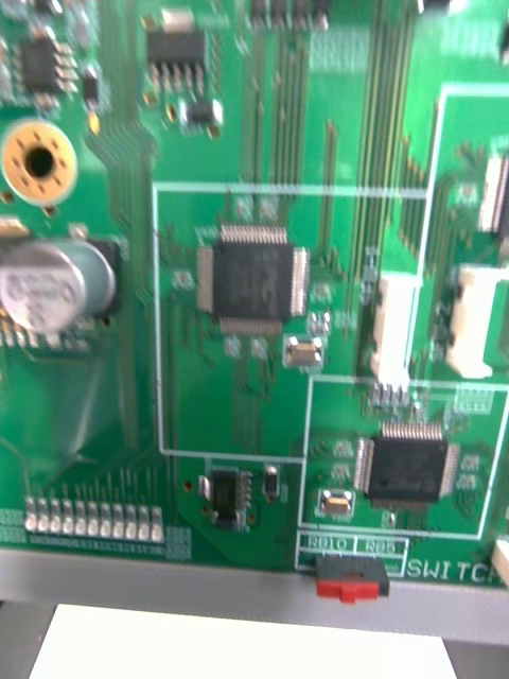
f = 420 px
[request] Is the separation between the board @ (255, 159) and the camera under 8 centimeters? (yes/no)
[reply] yes
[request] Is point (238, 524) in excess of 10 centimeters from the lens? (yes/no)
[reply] no
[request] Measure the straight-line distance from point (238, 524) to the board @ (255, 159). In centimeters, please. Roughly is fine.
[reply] The distance is about 5 centimeters.
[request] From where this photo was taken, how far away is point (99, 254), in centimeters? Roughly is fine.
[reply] It's about 5 centimeters away.
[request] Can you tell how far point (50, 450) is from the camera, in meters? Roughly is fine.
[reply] 0.06 meters.
